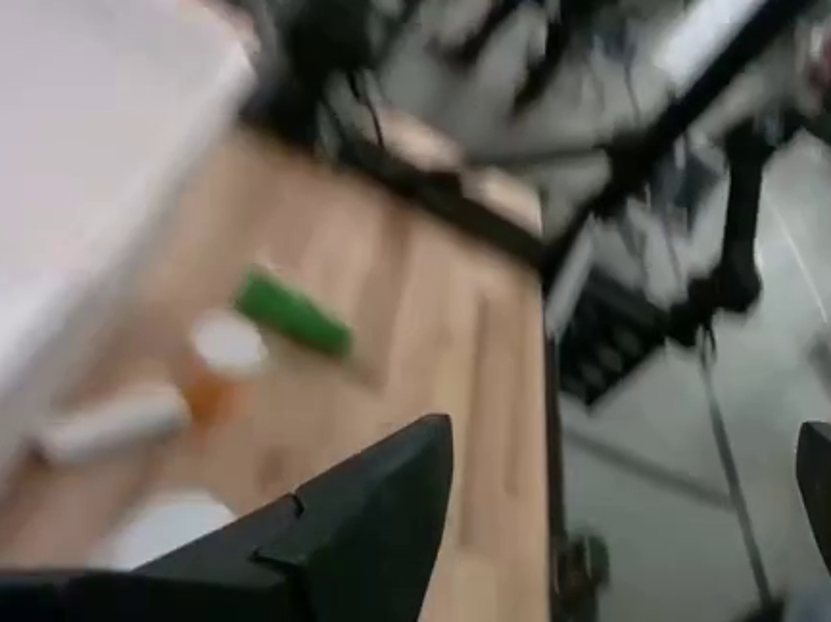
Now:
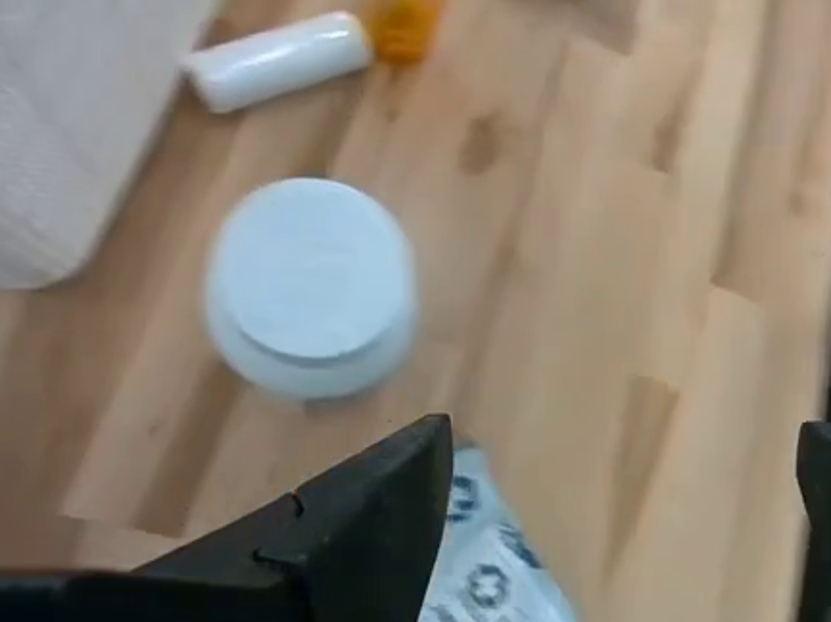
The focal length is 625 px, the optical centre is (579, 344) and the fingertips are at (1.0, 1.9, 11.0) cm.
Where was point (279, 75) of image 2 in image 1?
[112, 432]
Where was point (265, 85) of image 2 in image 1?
[101, 440]
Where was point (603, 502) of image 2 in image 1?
out of view
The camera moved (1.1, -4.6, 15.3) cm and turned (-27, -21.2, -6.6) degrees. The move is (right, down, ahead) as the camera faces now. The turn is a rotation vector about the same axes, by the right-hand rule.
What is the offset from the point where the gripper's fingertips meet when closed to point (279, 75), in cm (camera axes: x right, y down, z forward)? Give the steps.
Match in image 1: (112, 432)
Lens distortion: small
Without the rotation = (112, 432) rotated by (27, 21.2, 6.6) degrees = (401, 100)
Disparity in x = 401 − 279 = 122 px
Pixels from centre = 401 − 579 = -178 px
Depth = (focal length × move right − pixels from centre × move ahead) / disparity = (625 × 1.1 − (-178) × 15.3) / 122 = (687.5 − (-2723.4)) / 122 = 3410.9 / 122 = 28.0 cm
Right of the camera ≈ -13.6 cm
Down from the camera ≈ -12.2 cm
From the fingertips = (right, down, depth) − fingertips = (-13.6, -12.2, 28.0) − (1.0, 1.9, 11.0) = (-14.6, -14.1, 17.0) cm
If I closed now, would that point be between the fingertips? no
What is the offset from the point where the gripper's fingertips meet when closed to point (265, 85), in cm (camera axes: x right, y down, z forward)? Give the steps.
Match in image 1: (101, 440)
Lens distortion: small
Without the rotation = (101, 440) rotated by (27, 21.2, 6.6) degrees = (394, 107)
Disparity in x = 394 − 265 = 129 px
Pixels from centre = 394 − 579 = -185 px
Depth = (focal length × move right − pixels from centre × move ahead) / disparity = (625 × 1.1 − (-185) × 15.3) / 129 = (687.5 − (-2830.5)) / 129 = 3518 / 129 = 27.3 cm
Right of the camera ≈ -13.9 cm
Down from the camera ≈ -11.4 cm
From the fingertips = (right, down, depth) − fingertips = (-13.9, -11.4, 27.3) − (1.0, 1.9, 11.0) = (-14.9, -13.3, 16.3) cm
If I closed now, would that point be between the fingertips? no
